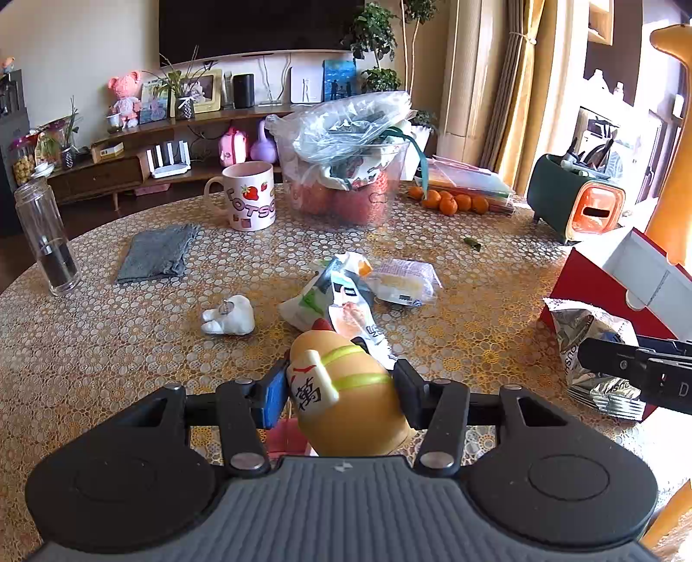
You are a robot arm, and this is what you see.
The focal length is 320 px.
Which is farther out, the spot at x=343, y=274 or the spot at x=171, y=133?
spot at x=171, y=133
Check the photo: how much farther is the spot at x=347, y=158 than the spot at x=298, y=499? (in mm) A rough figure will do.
417
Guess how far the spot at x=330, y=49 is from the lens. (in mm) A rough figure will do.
1497
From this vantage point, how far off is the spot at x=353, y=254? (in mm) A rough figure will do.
366
